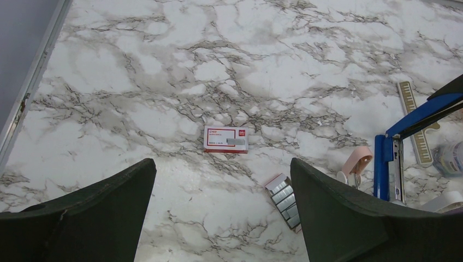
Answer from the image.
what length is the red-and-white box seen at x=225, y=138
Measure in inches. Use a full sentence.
The maximum extent of the red-and-white box seen at x=225, y=138 is roughly 2.6 in.
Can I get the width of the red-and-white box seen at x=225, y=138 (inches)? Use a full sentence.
A grasp on the red-and-white box seen at x=225, y=138 requires a jaw opening of about 1.6 in.
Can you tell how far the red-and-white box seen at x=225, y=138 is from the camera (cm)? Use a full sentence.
Looking through the camera, the red-and-white box seen at x=225, y=138 is about 36.0 cm away.
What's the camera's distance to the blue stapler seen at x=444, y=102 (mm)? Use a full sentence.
The blue stapler seen at x=444, y=102 is at a depth of 287 mm.
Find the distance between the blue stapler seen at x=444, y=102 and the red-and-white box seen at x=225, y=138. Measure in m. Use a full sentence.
As the crow flies, the blue stapler seen at x=444, y=102 to the red-and-white box seen at x=225, y=138 is 0.284 m.
